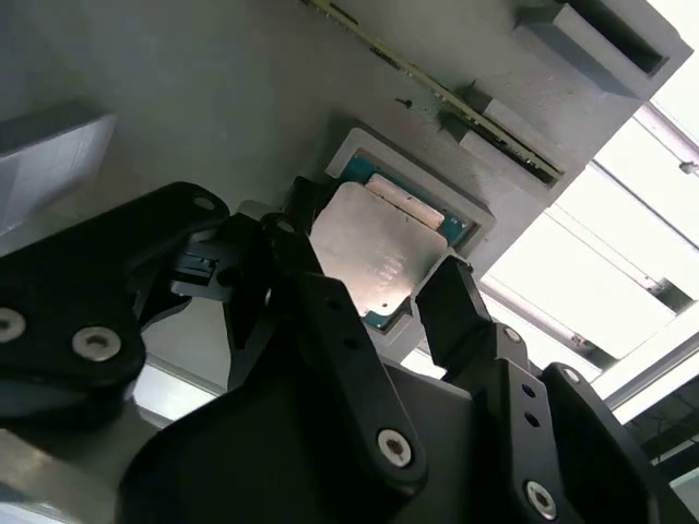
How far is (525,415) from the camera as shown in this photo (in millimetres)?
86

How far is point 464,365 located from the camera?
118 mm

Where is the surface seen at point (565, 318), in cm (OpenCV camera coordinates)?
(9.4, 2.6, 18.6)

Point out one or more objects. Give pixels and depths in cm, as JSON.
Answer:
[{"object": "long green strip", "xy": [436, 86], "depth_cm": 12.4}, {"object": "cpu", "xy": [371, 251], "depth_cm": 14.8}]

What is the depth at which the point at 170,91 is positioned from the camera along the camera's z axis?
13.8 centimetres

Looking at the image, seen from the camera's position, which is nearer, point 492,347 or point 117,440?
point 117,440

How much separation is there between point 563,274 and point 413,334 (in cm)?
6.6

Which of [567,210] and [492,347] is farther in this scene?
[567,210]

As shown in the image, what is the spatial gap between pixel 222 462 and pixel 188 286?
0.052 m

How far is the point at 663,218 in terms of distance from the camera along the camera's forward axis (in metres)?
0.164

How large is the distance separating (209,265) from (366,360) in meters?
0.050

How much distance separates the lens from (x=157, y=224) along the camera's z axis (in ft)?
0.308

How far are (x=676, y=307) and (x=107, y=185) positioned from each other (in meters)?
0.234

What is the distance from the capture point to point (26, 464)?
5.5cm

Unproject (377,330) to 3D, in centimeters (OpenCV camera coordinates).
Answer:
(1.1, 2.7, 16.6)

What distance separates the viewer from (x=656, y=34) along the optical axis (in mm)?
108

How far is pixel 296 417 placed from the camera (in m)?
0.072

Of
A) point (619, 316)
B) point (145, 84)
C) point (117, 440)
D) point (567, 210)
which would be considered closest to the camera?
point (117, 440)
